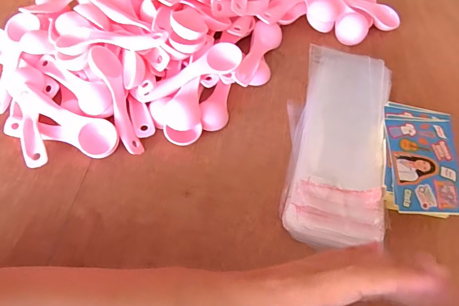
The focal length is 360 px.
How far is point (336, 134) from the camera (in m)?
0.362
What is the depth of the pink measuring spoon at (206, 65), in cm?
37.5
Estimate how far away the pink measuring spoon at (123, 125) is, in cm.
36.1
